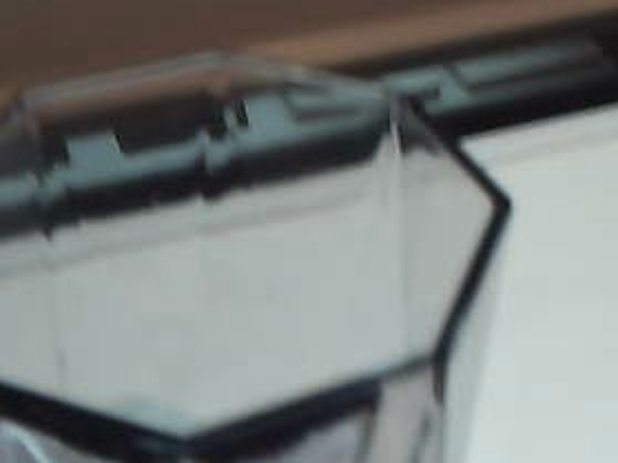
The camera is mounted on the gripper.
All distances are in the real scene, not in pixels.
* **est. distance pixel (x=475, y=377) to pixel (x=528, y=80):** 153 mm
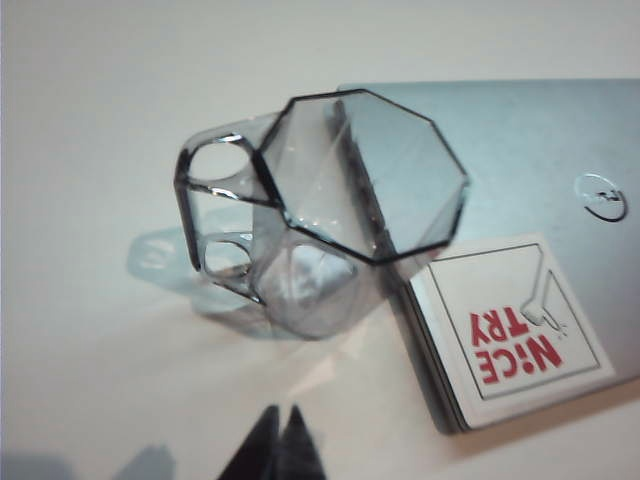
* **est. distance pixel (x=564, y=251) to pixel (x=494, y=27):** 255 mm
